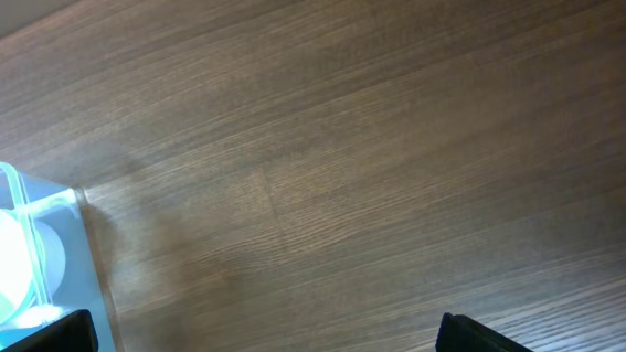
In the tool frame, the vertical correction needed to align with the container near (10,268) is 16.3 cm down.
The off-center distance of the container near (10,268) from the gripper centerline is 29.5 cm left.
